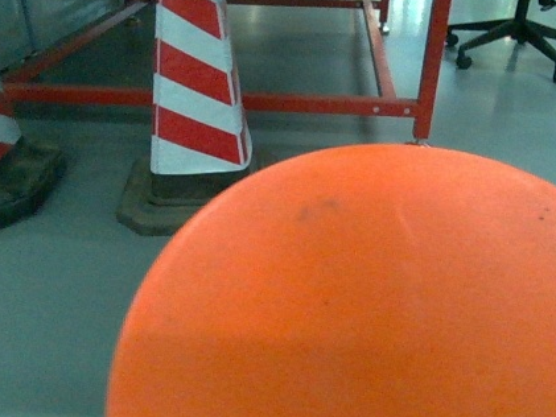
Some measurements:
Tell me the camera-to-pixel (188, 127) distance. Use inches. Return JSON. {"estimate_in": 43.8}
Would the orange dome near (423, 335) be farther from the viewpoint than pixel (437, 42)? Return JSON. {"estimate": false}
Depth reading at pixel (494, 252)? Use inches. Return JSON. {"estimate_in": 3.4}
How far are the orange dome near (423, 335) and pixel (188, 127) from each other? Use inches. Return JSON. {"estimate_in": 42.3}
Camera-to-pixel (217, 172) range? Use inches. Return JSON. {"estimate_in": 45.6}
